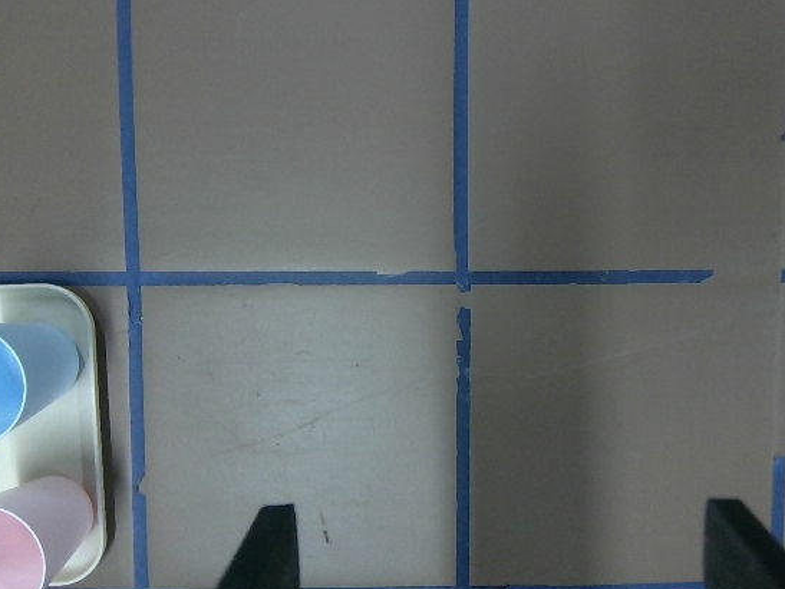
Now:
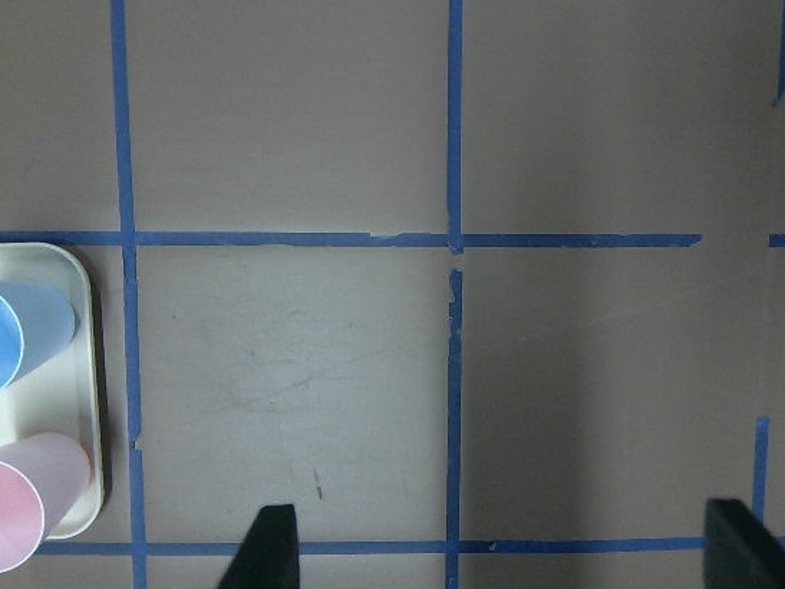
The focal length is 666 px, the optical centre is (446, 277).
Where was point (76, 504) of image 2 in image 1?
[79, 550]
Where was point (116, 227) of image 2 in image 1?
[122, 267]
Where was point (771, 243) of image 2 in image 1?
[783, 278]
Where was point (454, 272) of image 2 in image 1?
[462, 309]
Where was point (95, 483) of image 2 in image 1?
[98, 528]
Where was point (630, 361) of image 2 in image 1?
[642, 399]
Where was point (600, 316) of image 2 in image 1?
[611, 354]
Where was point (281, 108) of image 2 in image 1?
[287, 147]
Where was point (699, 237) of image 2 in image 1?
[710, 273]
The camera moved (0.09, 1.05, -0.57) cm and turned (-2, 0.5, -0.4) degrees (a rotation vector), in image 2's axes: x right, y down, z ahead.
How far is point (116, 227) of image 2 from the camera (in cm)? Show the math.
Match in image 1: (122, 267)
Lens distortion: small
Corrected for the turn = (122, 267) rotated by (2, -0.5, 0.4) degrees = (115, 241)
Disparity in y = 241 - 227 = 14 px
Pixels from centre = 241 - 277 = -36 px
Depth = (focal length * move down - pixels from centre * move ahead) / disparity = (666 * 1.05 - (-36) * (-0.57)) / 14 = (699.3 - 20.52) / 14 = 678.78 / 14 = 48.5 cm
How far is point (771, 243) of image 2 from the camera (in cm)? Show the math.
Match in image 1: (783, 278)
Lens distortion: small
Corrected for the turn = (783, 278) rotated by (2, -0.5, 0.4) degrees = (776, 257)
Disparity in y = 257 - 243 = 14 px
Pixels from centre = 257 - 277 = -20 px
Depth = (focal length * move down - pixels from centre * move ahead) / disparity = (666 * 1.05 - (-20) * (-0.57)) / 14 = (699.3 - 11.4) / 14 = 687.9 / 14 = 49.1 cm
